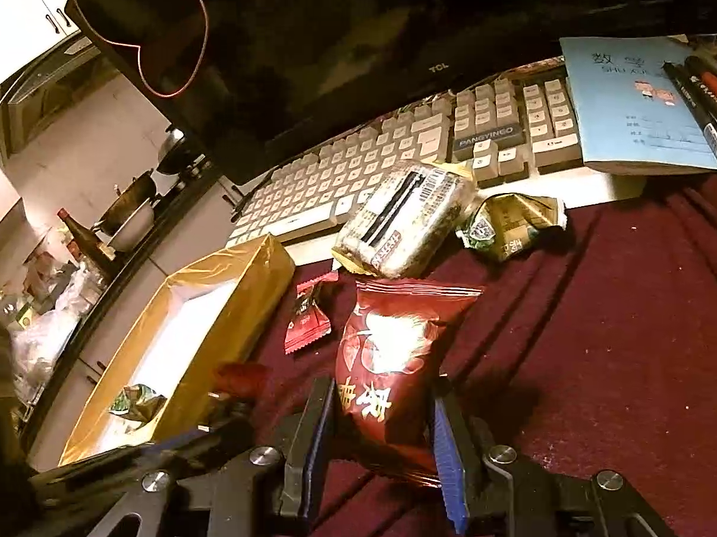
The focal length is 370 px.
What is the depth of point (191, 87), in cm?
36.8
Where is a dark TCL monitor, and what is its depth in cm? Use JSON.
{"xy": [370, 3], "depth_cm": 25.3}
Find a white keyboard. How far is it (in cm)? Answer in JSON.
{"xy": [370, 163], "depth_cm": 31.8}
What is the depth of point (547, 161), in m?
0.21
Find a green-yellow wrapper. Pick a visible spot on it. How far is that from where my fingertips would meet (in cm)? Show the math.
Where the fingertips would meet: at (381, 394), depth ≈ 12.9 cm
Green-yellow wrapper: at (513, 226), depth ≈ 18.7 cm
Forward = object depth - fingertip depth = 18.7 - 12.9 = 5.8 cm
Right of the fingertips ≈ 7.2 cm
Down from the fingertips ≈ -7.3 cm
Total distance = √(forward² + right² + down²) = √(5.8² + 7.2² + (-7.3)²) = 11.8 cm
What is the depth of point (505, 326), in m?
0.17
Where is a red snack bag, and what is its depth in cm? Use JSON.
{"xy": [394, 359], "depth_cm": 10.8}
